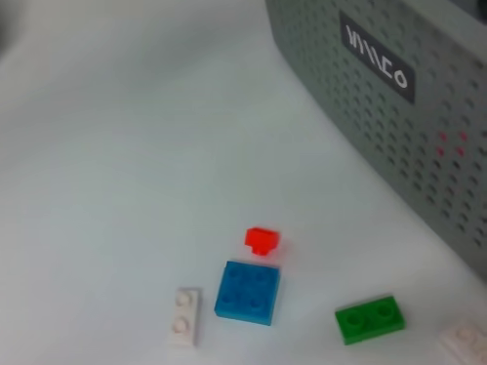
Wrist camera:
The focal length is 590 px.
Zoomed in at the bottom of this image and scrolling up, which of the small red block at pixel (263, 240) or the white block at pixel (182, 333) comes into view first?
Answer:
The white block.
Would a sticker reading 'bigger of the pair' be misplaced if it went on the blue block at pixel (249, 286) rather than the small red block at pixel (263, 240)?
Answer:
No.
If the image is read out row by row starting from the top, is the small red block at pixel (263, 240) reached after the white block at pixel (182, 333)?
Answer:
No.
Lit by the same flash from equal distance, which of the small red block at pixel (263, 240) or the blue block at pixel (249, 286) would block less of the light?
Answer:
The small red block.
